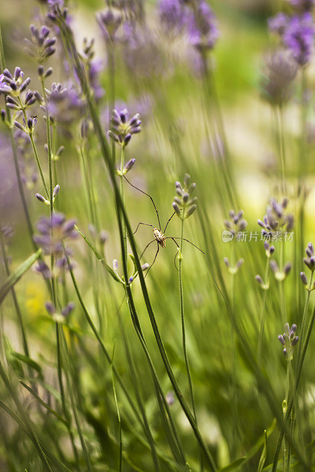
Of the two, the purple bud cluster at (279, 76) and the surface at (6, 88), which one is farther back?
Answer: purple bud cluster at (279, 76)
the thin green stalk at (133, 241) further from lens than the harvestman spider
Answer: no
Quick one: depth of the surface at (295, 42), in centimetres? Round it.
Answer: 41
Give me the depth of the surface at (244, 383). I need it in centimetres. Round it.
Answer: 41
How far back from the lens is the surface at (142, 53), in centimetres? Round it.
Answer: 44
